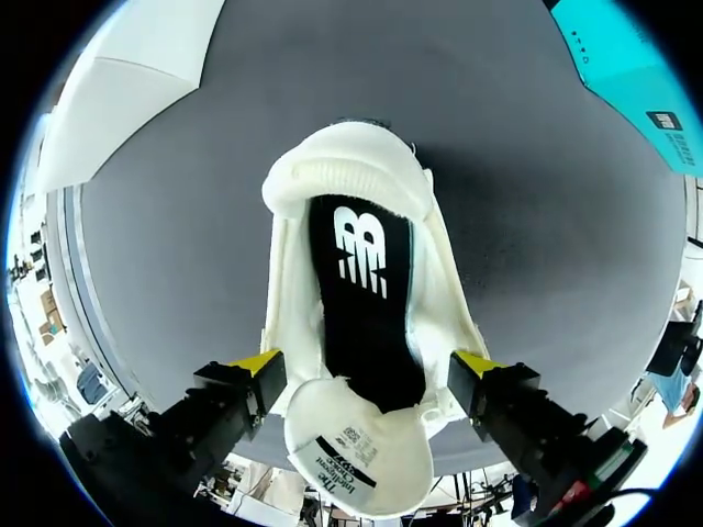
Relative to the camera, pixel x=524, y=223 is deeper than the shoe located at x=297, y=331 by 39 millimeters.
From the lens, the black insole located at x=361, y=296 is about 147 millimeters away.
From the viewpoint of this photo, pixel x=561, y=249 is 163 millimeters away.
Pixel x=468, y=440 is farther from the camera than pixel x=303, y=306 by 138 millimeters.
